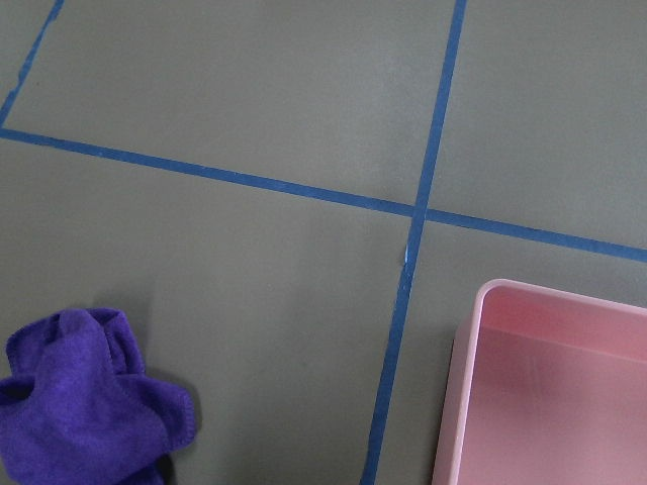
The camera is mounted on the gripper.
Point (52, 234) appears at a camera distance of 39.9 centimeters.
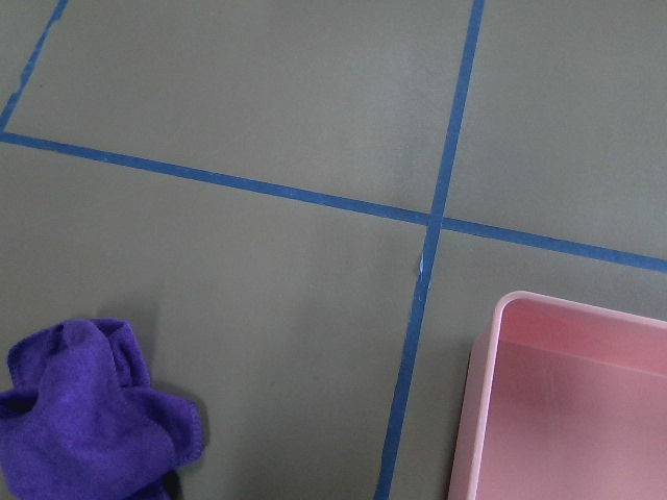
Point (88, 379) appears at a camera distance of 29.1 centimeters.
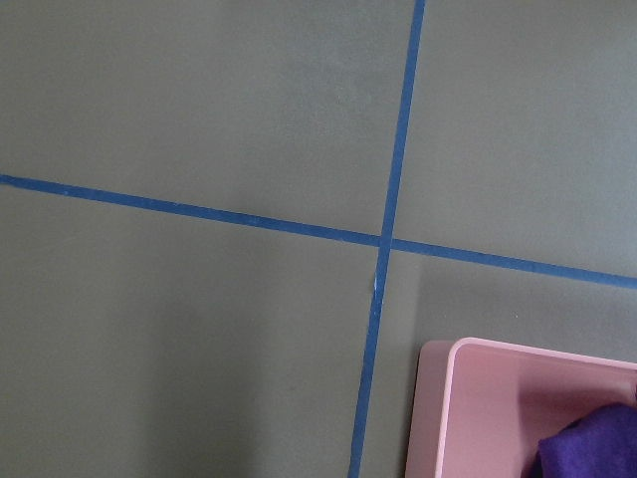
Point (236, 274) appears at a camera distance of 40.3 centimeters.
